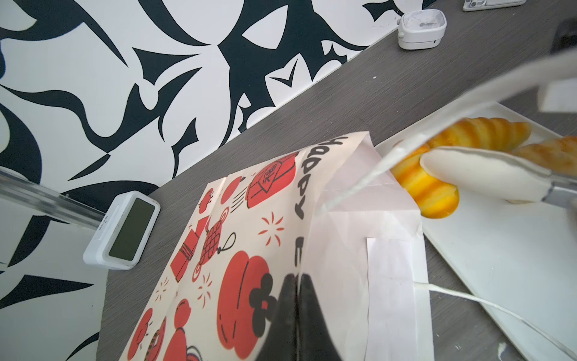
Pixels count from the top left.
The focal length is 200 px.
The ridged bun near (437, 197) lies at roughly 20.7 cm from the camera.
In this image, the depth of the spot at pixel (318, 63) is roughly 54.4 cm.
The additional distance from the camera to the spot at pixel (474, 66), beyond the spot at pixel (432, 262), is 13.8 cm.
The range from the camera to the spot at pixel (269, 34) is 45.4 cm.
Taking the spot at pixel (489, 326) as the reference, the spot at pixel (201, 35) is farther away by 19.2 cm.
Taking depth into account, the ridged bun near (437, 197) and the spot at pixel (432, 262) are 9.8 cm apart.
